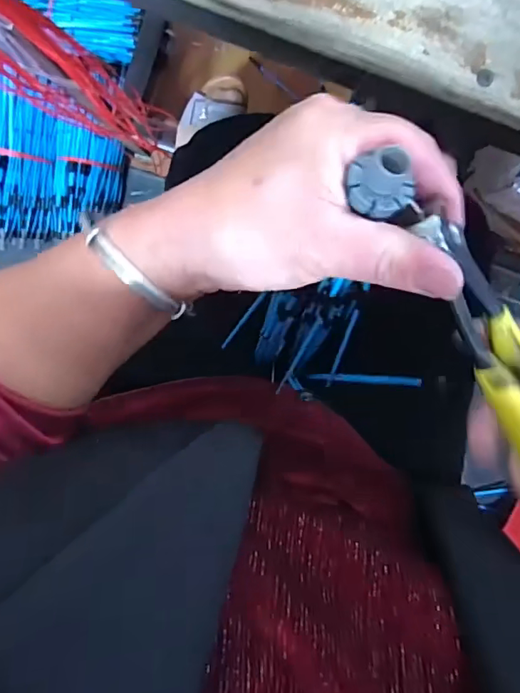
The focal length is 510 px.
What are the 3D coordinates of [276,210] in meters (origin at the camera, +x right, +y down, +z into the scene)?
(0.006, -0.048, 0.173)

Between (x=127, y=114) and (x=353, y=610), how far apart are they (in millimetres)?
644

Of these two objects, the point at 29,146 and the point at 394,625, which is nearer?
the point at 394,625

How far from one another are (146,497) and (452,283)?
0.396 ft

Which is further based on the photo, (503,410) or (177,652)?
(503,410)

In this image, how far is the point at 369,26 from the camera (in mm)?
234

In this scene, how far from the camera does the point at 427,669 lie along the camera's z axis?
6.83 inches

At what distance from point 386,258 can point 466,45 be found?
0.486ft

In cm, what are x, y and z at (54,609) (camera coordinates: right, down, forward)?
(-5.0, 6.3, 13.2)

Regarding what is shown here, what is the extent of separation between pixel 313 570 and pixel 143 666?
77 mm

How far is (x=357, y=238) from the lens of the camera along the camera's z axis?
17.1 cm

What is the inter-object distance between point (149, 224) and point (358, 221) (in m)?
0.08

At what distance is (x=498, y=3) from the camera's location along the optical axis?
0.770 ft

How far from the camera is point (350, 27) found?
233 millimetres

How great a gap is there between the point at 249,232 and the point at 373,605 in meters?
0.14

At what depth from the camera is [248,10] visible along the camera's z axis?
236 mm

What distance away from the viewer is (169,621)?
0.459ft

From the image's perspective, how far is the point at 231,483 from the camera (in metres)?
0.19

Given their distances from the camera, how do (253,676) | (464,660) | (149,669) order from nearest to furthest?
(149,669) → (253,676) → (464,660)

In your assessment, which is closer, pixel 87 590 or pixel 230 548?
pixel 87 590

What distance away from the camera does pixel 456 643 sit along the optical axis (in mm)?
177

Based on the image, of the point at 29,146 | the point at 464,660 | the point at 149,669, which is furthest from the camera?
the point at 29,146

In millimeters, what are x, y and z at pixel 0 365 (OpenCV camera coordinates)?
(-104, 7, 210)
